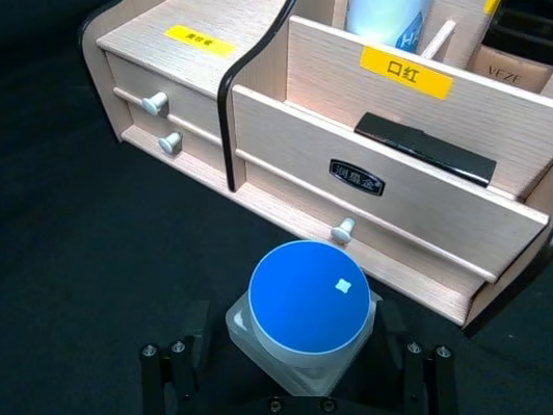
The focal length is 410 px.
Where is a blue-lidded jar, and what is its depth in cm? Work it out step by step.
Position in the image: (308, 296)
Edge pixels: (264, 370), (346, 254)
Span in pixels = √((346 − 264)² + (370 − 254)²) = 142 px
Physical span ≈ 6.8 cm
Distance = focal length × physical span / span in pixels = 410 × 6.8 / 142 = 19.6 cm
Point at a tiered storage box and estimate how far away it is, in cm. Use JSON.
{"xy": [401, 207], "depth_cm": 20.2}
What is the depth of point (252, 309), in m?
0.176
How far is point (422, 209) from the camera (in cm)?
19.5
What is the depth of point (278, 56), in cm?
24.4
